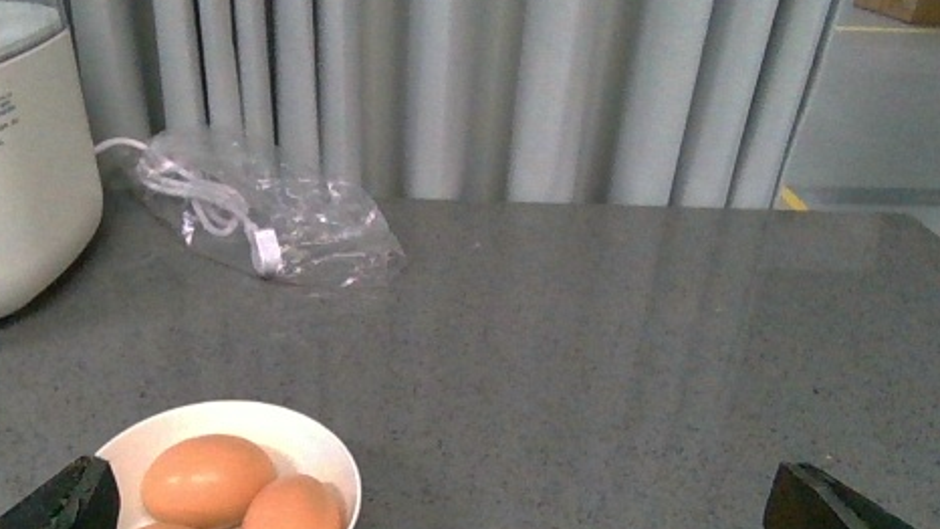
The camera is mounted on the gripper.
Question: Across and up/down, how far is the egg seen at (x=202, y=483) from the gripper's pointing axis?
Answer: Left by 77 mm; down by 169 mm.

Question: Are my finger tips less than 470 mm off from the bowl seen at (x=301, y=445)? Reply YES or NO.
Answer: YES.

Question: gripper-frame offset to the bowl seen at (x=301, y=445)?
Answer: Left by 36 mm; down by 171 mm; forward by 210 mm.

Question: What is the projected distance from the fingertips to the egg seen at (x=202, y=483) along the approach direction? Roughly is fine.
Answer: 183 mm.

